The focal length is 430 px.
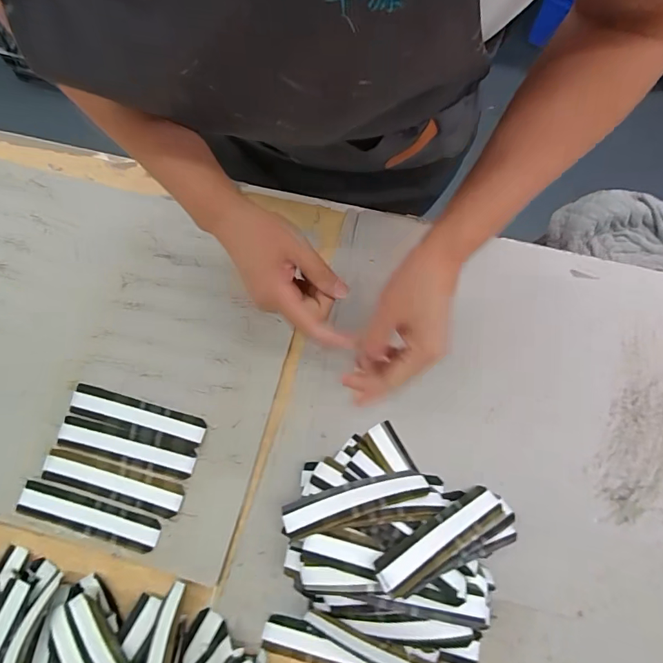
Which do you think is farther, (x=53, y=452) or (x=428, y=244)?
(x=53, y=452)

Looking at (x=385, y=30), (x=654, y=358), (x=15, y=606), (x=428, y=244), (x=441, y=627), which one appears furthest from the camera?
(x=654, y=358)

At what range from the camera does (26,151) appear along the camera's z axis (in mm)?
510

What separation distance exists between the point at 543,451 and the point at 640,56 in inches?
13.73

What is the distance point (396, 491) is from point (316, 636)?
5.75 inches

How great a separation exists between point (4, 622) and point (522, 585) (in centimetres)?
47.5

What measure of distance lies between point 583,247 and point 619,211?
9.4 centimetres

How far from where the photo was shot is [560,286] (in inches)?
18.77

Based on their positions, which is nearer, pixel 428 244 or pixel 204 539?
pixel 428 244

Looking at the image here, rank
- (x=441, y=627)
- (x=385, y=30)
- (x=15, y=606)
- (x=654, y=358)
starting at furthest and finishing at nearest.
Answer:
1. (x=654, y=358)
2. (x=15, y=606)
3. (x=441, y=627)
4. (x=385, y=30)

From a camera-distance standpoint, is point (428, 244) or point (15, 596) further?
point (15, 596)

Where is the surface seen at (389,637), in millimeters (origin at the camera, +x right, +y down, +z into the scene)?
(50, 263, 383)

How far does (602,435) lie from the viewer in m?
0.442

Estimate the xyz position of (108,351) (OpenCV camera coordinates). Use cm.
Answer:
(-23.8, 2.1, 46.8)

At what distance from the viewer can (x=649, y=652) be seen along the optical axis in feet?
1.318

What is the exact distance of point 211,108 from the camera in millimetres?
287

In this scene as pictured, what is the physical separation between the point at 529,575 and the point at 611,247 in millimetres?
616

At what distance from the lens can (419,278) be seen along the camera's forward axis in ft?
1.036

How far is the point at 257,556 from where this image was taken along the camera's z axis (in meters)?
0.427

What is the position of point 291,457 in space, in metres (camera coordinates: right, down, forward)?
(-0.039, 0.127, 0.445)

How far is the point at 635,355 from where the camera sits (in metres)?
0.459

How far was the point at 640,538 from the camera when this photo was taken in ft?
1.388

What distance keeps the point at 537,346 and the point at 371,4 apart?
0.379 metres
